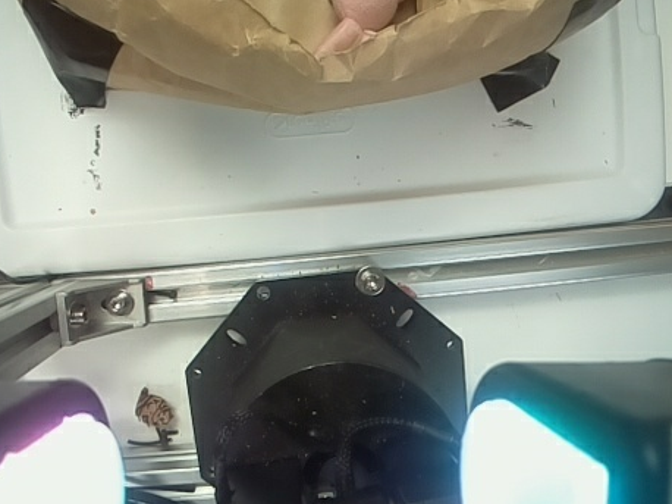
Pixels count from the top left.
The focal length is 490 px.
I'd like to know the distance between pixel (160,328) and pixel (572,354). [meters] around 0.258 meters
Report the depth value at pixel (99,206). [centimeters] around 26.7 centimeters
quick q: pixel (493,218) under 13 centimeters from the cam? no
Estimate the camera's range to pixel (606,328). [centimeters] around 31.3 centimeters
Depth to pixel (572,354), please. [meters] around 0.313 meters
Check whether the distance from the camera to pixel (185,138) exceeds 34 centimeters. no
